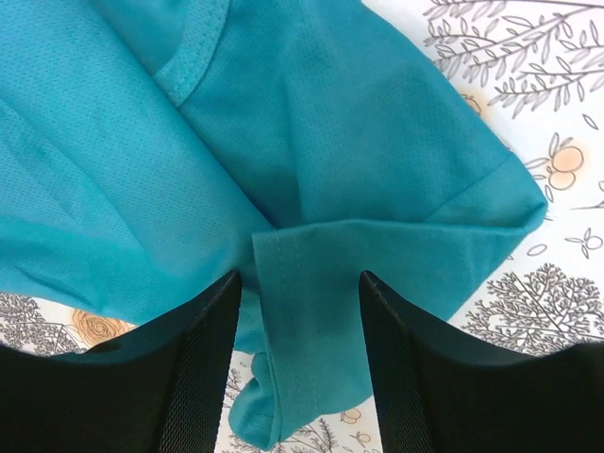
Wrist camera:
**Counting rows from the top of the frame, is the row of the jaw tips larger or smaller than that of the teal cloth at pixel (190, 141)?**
larger

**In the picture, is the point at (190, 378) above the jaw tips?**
no

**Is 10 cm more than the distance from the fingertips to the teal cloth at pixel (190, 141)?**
yes

